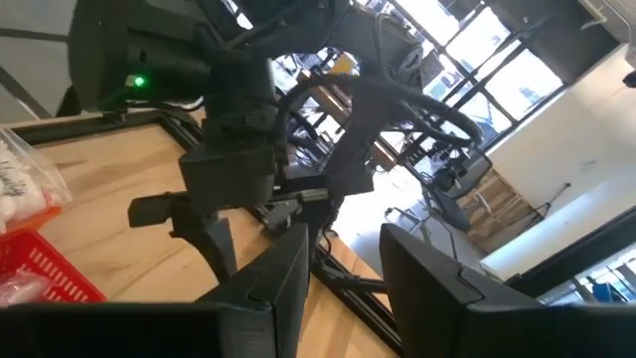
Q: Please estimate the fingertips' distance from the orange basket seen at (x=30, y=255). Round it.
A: I estimate 38 cm.
